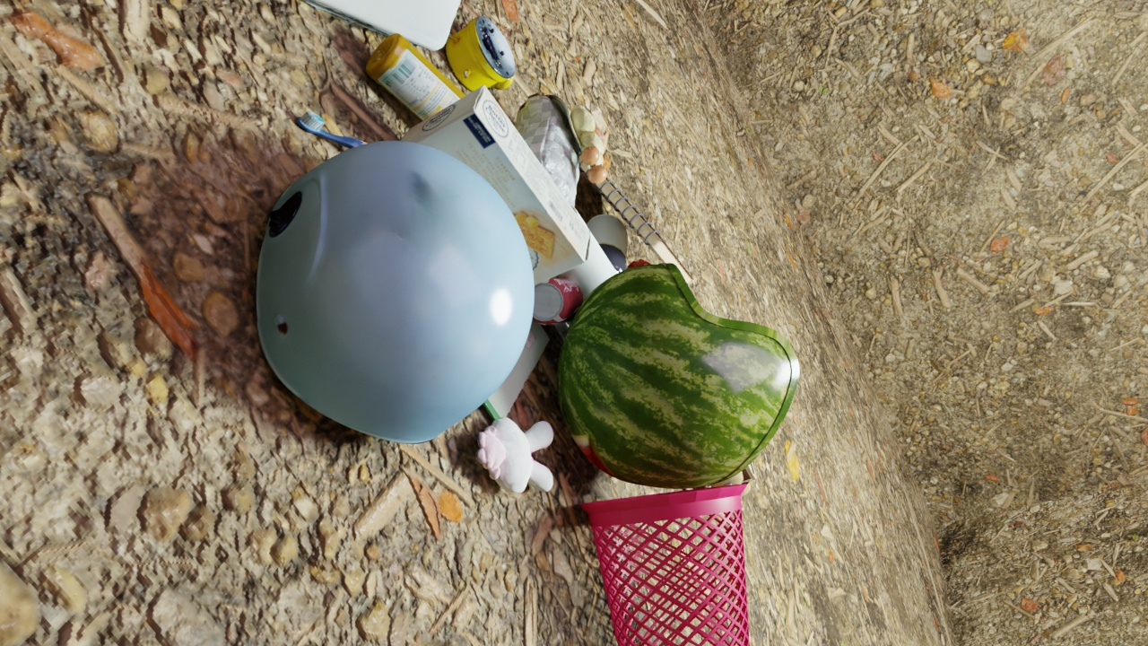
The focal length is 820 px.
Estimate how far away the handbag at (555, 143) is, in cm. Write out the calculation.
Endpoints: (532, 95), (572, 206)
True size: about 15.0 cm
Size in pixels = sqrt((572 - 532)^2 + (206 - 95)^2) = 118 px
Distance = focal length * true size / size in pixels = 820 * 15.0 / 118 = 104.2 cm
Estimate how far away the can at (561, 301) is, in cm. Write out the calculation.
Endpoints: (534, 300), (583, 300)
True size: about 5.7 cm
Size in pixels = 583 - 534 = 49 px
Distance = focal length * true size / size in pixels = 820 * 5.7 / 49 = 95.4 cm
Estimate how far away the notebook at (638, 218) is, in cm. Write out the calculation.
Endpoints: (592, 168), (689, 283)
True size: about 21.7 cm
Size in pixels = sqrt((689 - 592)^2 + (283 - 168)^2) = 150 px
Distance = focal length * true size / size in pixels = 820 * 21.7 / 150 = 118.6 cm
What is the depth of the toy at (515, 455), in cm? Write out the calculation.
Endpoints: (478, 439), (553, 439)
True size: about 7.3 cm
Size in pixels = 553 - 478 = 75 px
Distance = focal length * true size / size in pixels = 820 * 7.3 / 75 = 79.8 cm
